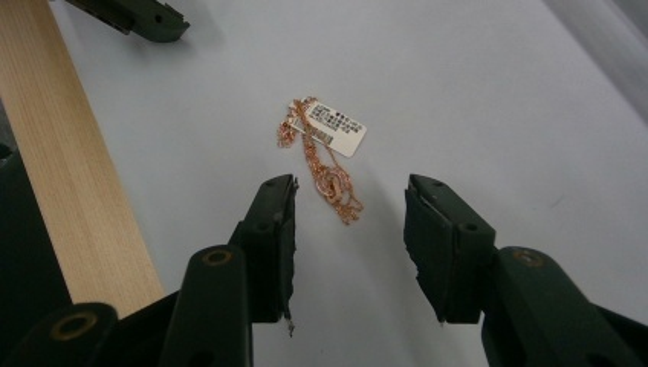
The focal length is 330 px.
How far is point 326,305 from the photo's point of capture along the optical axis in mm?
129

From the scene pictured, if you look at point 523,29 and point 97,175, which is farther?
point 97,175

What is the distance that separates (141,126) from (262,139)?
56 mm

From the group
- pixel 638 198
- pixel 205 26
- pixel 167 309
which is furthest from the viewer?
pixel 205 26

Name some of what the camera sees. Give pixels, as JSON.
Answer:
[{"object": "tagged chain", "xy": [330, 184]}]

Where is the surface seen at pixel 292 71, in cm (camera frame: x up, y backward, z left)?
(4.9, -14.4, 1.3)

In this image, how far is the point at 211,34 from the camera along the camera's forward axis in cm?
15.1

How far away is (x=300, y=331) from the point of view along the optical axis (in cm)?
12.8

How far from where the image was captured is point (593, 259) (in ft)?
0.40

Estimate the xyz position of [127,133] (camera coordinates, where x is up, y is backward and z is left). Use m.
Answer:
(0.022, -0.148, 0.088)

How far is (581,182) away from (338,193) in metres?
0.09

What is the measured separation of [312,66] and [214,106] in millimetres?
46

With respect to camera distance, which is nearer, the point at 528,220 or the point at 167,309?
the point at 167,309

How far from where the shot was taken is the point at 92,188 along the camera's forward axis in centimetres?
16.7

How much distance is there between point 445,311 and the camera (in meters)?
0.07

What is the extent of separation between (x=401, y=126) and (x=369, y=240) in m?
0.05

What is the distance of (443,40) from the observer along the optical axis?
13.9 centimetres

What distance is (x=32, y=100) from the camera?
0.585ft
